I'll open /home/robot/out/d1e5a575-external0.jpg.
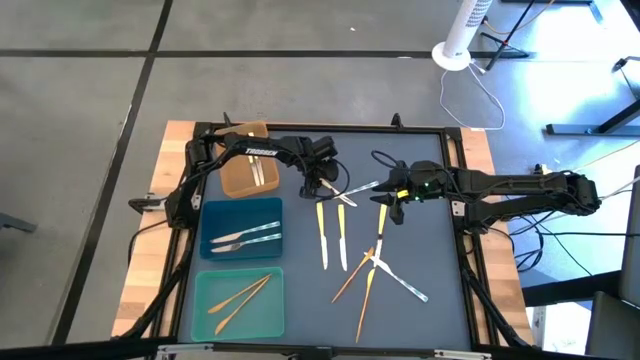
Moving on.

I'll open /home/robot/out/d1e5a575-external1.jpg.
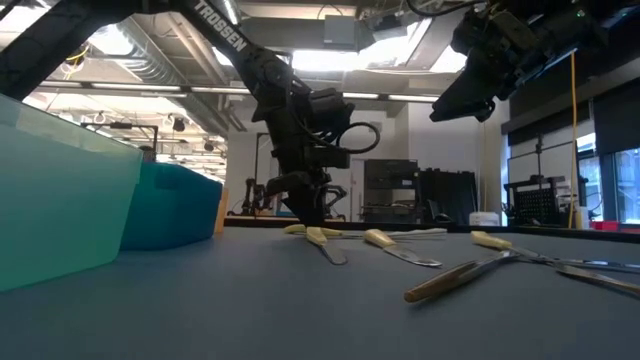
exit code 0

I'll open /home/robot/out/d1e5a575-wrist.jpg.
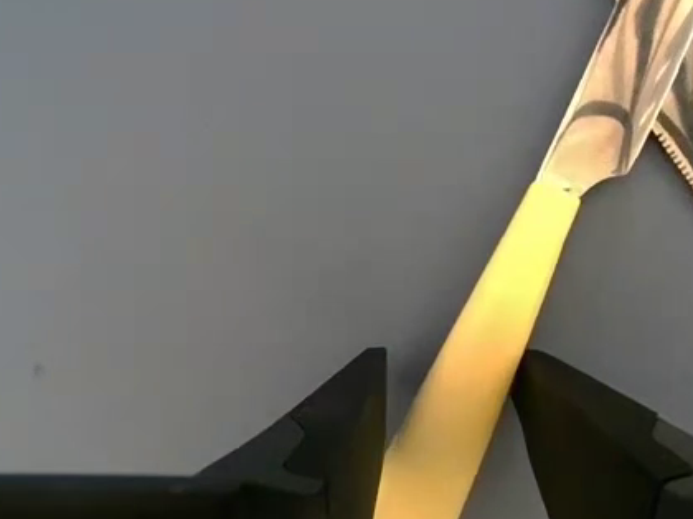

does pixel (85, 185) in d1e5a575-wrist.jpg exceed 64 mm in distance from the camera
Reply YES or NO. YES
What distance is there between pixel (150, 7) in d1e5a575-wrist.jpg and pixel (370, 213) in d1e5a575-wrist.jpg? about 66 mm
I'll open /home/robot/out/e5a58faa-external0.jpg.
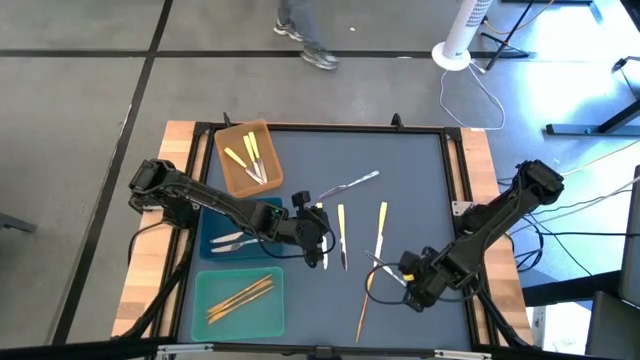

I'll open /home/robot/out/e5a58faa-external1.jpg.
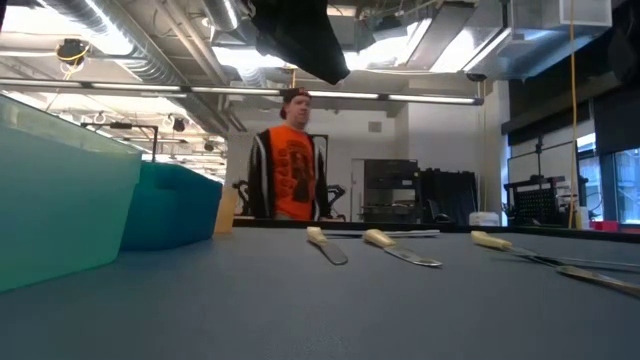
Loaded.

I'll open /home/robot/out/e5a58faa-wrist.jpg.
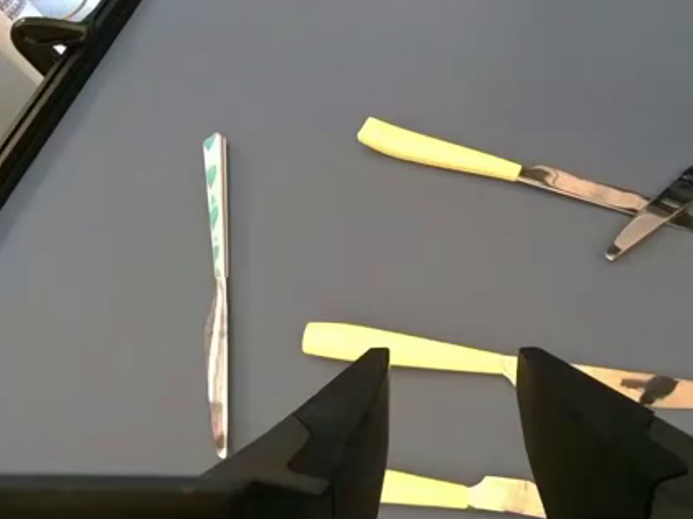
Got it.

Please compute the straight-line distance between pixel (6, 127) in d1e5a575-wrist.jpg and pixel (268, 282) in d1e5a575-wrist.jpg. about 71 mm
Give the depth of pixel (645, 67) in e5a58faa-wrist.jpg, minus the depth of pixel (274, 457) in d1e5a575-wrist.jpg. 268 mm
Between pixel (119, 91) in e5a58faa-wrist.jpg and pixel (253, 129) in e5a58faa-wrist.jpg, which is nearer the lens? pixel (253, 129) in e5a58faa-wrist.jpg
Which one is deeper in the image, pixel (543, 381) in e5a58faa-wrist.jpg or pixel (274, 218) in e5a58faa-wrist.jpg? pixel (274, 218) in e5a58faa-wrist.jpg
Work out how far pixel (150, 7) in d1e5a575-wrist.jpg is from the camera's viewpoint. about 121 mm
